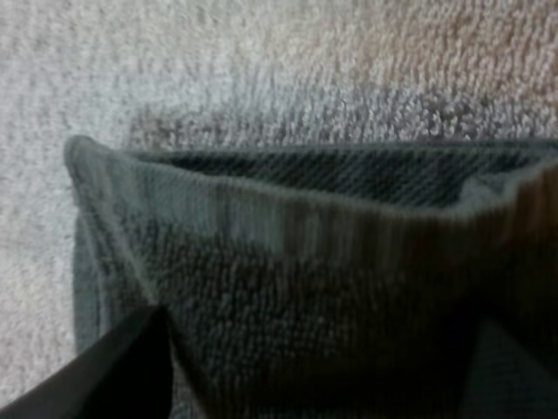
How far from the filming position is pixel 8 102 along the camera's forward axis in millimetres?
176

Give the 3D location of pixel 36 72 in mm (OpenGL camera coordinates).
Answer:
(-80, 47, -172)

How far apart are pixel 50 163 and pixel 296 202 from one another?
0.331ft

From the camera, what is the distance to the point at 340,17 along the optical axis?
149mm

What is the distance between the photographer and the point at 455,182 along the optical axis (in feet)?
0.428

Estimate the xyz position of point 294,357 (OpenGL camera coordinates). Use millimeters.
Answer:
(2, -30, -113)

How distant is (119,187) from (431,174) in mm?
78

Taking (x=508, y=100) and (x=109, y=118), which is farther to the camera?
(x=109, y=118)

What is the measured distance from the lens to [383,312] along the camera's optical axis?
0.360 ft

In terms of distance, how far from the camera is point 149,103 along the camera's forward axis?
16.4 cm

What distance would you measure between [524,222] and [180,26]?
111mm

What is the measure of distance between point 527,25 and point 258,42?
72mm

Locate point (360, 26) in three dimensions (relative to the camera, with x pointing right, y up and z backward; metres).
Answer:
(0.021, 0.053, -0.148)

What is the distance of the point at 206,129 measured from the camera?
0.526 feet

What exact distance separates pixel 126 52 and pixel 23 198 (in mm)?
59

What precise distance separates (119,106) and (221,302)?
3.28 inches

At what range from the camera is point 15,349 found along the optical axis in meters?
0.182

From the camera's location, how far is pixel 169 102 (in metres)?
0.163

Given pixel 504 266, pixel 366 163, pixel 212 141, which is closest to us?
pixel 504 266

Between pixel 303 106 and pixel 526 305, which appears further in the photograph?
pixel 303 106

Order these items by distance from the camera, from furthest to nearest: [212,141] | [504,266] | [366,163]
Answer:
[212,141] → [366,163] → [504,266]

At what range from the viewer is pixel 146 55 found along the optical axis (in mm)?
163

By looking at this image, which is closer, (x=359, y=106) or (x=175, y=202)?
(x=175, y=202)
